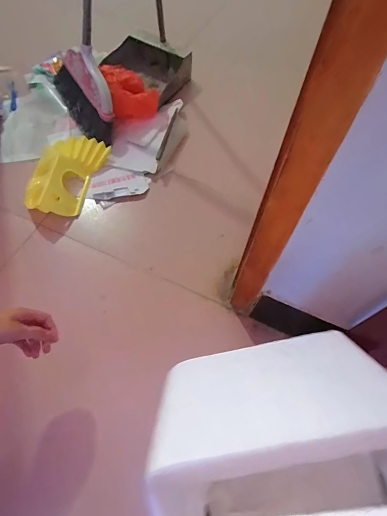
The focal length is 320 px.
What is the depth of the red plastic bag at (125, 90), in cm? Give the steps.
Endpoints: (99, 66), (154, 115)
Actual size ≈ 19.6 cm
Apparent size = √((154 - 99)² + (115 - 66)²) = 74 px
Depth = focal length · actual size / apparent size = 320 · 19.6 / 74 = 84.8 cm
